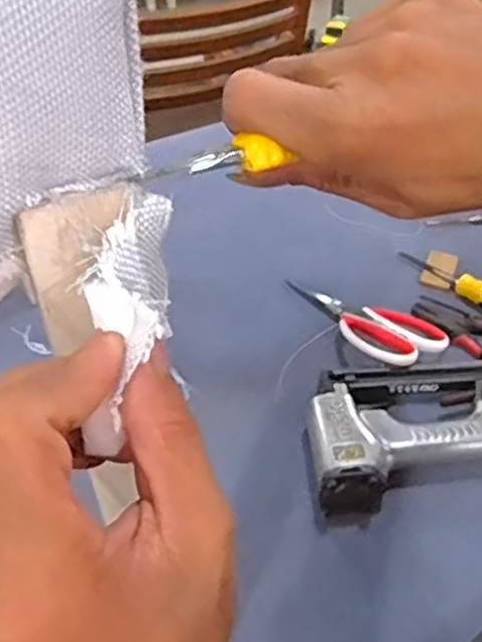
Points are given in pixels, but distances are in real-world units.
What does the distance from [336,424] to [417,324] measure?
18.0 centimetres

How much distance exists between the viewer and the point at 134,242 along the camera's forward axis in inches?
9.05

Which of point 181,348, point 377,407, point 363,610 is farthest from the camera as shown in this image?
point 181,348

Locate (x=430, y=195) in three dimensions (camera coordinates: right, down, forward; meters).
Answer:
(0.066, -0.044, 0.233)

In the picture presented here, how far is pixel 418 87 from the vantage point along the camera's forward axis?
212 millimetres

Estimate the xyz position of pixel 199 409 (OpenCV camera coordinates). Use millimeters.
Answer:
(-35, 77, 645)

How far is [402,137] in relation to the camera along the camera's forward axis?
8.36 inches

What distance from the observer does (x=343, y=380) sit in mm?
627

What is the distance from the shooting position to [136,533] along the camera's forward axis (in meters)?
0.20

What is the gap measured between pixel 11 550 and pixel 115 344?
58 millimetres

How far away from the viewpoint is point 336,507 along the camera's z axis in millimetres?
562

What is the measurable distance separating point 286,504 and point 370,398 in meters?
0.12

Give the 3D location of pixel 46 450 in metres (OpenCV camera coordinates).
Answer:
(-0.045, 0.029, 0.175)

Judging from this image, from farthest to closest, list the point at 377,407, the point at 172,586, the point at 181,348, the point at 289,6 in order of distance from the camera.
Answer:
the point at 289,6 → the point at 181,348 → the point at 377,407 → the point at 172,586

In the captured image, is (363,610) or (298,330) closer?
(363,610)

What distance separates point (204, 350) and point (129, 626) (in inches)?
20.34

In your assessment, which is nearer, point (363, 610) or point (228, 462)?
point (363, 610)

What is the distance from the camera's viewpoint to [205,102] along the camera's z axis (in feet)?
5.22

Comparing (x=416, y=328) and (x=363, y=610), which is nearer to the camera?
(x=363, y=610)

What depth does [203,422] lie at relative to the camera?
2.087 feet

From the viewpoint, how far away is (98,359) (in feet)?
0.65

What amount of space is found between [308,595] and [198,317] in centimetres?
29.8

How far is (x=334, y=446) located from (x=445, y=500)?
0.10 metres
